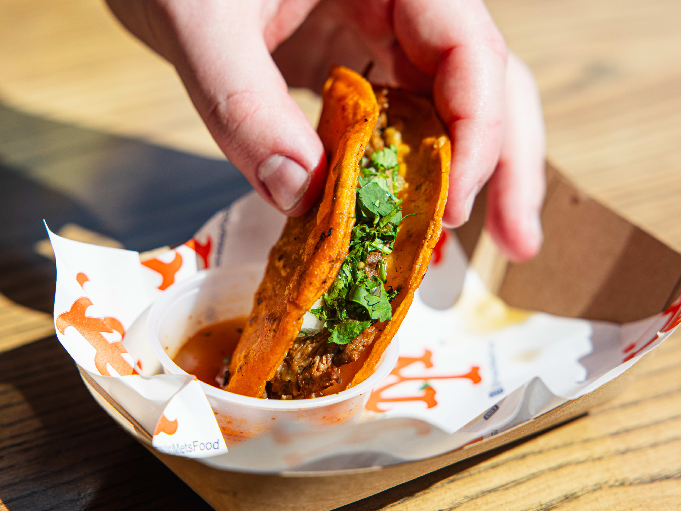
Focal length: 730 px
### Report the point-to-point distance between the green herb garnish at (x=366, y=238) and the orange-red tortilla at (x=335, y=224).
0.018 m

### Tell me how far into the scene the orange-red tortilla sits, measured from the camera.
0.194 m

